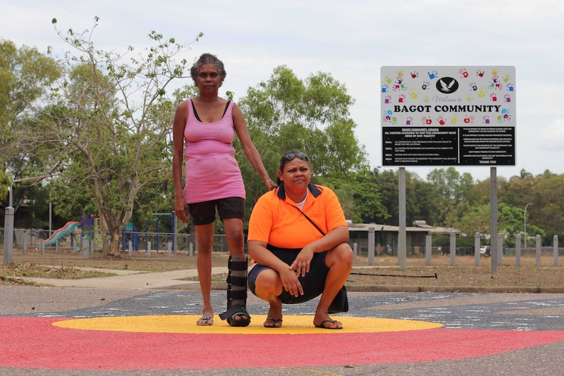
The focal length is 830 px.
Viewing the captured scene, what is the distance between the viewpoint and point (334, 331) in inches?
238

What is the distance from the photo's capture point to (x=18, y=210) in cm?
6347

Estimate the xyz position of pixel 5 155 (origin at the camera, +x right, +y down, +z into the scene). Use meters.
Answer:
(-14.95, -1.77, 44.81)

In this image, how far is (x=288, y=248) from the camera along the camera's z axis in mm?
6129

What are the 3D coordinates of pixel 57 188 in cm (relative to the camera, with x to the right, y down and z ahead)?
(-803, 0, 2970)

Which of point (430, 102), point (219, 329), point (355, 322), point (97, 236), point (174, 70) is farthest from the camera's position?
point (97, 236)

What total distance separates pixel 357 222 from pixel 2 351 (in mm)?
70365

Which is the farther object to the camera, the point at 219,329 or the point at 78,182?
the point at 78,182

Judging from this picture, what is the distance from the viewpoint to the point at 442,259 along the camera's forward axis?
123 feet

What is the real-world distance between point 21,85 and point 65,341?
163ft

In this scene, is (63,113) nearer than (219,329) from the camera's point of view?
No

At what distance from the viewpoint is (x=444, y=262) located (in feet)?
110

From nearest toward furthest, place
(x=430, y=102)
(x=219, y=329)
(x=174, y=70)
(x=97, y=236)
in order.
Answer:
(x=219, y=329), (x=430, y=102), (x=174, y=70), (x=97, y=236)

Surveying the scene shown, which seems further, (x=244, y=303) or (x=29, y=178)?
(x=29, y=178)

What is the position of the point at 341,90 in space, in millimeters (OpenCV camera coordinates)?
(3447, -5676, 48250)

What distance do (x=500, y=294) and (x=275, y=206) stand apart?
25.2ft

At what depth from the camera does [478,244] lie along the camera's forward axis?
29875 mm

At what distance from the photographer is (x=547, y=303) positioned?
11.0 meters

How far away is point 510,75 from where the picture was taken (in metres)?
21.0

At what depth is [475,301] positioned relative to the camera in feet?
36.3

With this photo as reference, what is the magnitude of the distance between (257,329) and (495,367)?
2104mm

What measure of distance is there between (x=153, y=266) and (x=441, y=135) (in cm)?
807

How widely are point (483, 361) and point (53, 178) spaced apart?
26552 mm
